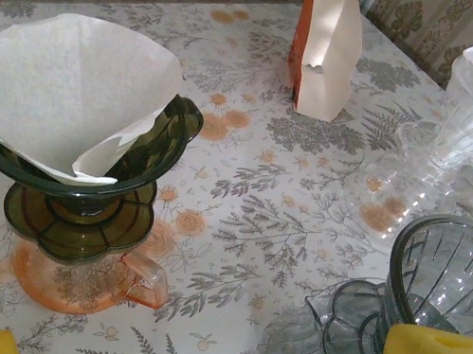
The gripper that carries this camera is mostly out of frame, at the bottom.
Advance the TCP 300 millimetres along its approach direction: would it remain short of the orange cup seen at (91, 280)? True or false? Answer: false
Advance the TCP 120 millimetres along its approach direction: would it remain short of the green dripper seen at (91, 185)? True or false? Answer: false
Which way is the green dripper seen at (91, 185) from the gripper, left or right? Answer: That's left.
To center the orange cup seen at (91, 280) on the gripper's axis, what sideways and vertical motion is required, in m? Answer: Move the gripper 0.087 metres left and 0.113 metres down.
